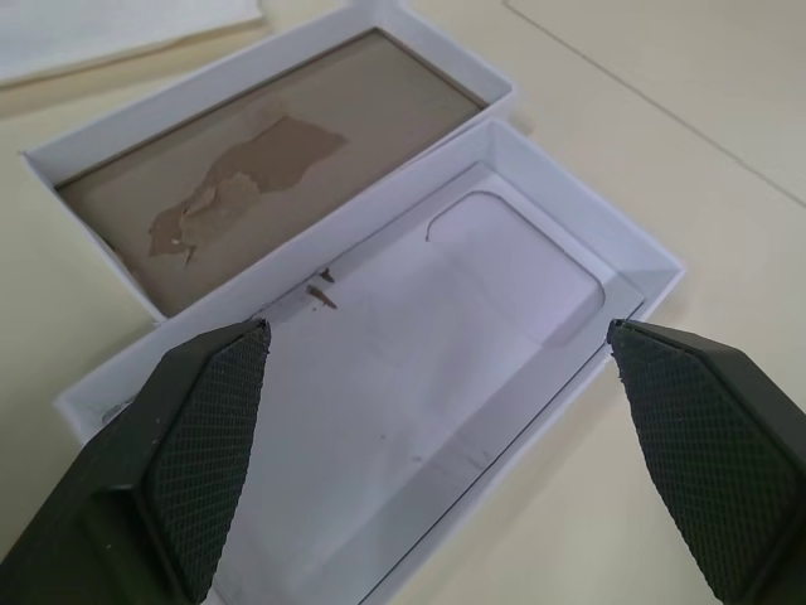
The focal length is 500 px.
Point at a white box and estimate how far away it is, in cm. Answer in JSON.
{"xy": [485, 271], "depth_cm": 19.8}
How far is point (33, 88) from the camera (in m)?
0.219
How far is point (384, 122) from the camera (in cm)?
23.0
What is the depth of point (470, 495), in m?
0.155
